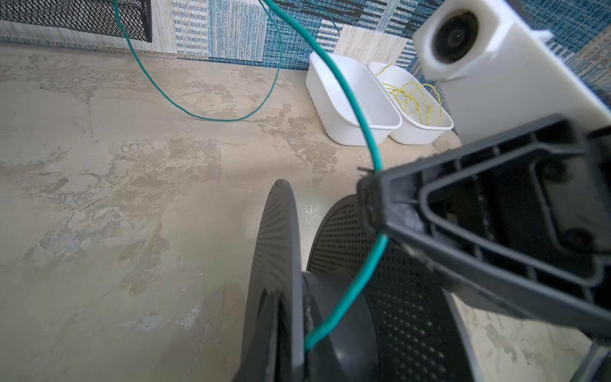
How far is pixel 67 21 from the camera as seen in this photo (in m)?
0.278

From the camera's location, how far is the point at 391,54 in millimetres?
699

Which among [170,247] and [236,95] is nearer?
[170,247]

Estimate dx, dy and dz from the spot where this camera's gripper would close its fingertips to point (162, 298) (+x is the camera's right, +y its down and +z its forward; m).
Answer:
(-0.136, 0.060, 0.129)

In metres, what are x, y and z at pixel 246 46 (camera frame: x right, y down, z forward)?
(-0.113, -0.312, 0.520)

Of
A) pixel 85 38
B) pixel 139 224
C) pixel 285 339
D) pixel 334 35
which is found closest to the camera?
pixel 285 339

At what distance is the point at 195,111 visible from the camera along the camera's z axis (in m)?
0.383

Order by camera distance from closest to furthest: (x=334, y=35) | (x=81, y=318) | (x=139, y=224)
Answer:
(x=81, y=318) < (x=139, y=224) < (x=334, y=35)

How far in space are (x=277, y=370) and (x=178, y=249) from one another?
0.234 m

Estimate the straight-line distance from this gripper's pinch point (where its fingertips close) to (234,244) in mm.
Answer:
196

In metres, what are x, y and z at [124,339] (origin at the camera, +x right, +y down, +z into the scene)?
(-0.156, 0.134, 0.198)

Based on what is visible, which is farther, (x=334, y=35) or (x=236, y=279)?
(x=334, y=35)

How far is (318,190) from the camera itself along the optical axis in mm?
362

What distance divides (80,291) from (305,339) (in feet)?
0.842

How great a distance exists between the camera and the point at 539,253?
70 millimetres

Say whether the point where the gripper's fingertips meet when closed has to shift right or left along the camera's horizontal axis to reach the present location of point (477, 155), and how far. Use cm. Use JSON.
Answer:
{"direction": "right", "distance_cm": 6.1}

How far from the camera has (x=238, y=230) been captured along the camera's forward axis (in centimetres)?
28.5

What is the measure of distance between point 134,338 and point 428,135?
0.599 m

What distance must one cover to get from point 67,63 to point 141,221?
12.80 inches

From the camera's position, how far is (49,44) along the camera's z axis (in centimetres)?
37.1

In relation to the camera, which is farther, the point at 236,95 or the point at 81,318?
the point at 236,95

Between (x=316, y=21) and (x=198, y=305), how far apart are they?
61.3 cm

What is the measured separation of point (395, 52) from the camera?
27.49 inches

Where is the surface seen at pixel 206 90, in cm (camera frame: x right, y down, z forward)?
(-17.1, -17.3, 42.1)

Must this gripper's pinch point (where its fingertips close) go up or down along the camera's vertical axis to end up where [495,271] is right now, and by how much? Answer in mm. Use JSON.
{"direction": "up", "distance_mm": 29}

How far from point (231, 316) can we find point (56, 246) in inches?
7.57

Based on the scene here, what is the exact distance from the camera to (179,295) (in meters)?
0.228
